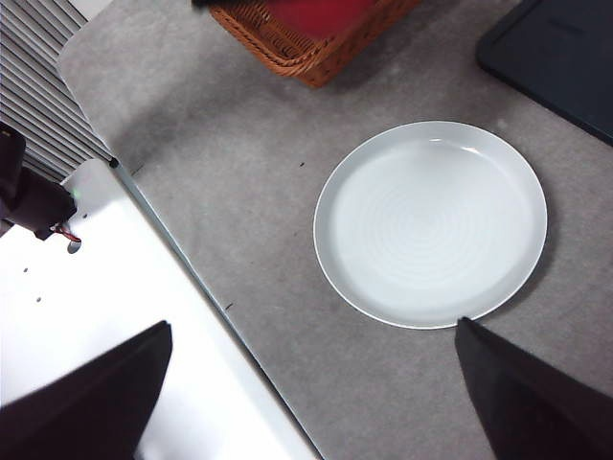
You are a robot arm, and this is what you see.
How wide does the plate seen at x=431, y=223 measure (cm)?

18.7 centimetres wide.

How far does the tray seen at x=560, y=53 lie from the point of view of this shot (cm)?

Around 38.7 centimetres.

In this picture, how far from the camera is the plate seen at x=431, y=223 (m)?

About 0.368 metres from the camera.

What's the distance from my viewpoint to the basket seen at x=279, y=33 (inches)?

Its depth is about 20.5 inches.

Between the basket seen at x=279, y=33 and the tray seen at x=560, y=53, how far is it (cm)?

About 30.5 centimetres apart.

